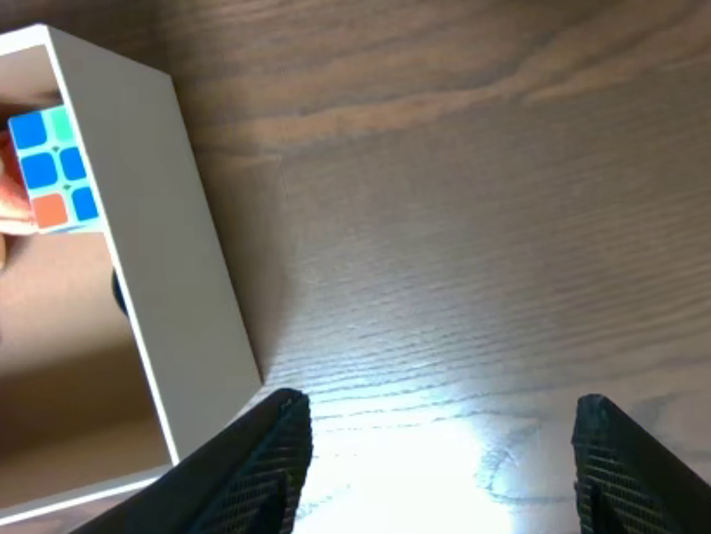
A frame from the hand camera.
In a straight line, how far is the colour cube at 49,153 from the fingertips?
25.4cm.

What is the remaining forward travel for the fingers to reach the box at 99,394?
18.1cm.

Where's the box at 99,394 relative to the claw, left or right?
Left.

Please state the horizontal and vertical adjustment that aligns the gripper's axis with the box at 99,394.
Left by 19.7cm; down by 14.9cm.

